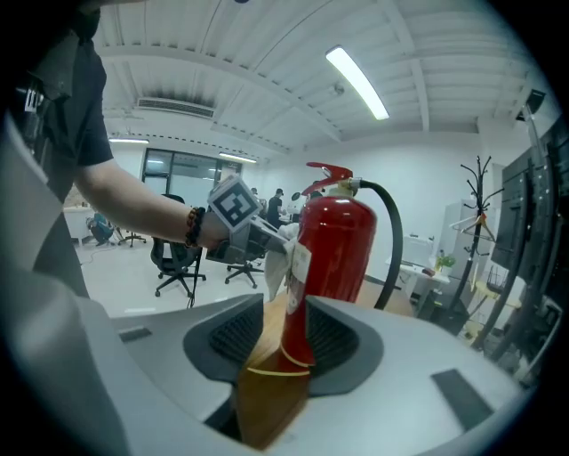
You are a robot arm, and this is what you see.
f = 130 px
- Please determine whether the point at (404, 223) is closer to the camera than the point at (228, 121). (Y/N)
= Y
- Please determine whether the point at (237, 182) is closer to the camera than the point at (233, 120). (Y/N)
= Y
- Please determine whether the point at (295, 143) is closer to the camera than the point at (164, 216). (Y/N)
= N
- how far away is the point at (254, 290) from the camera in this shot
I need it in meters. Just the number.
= 1.67
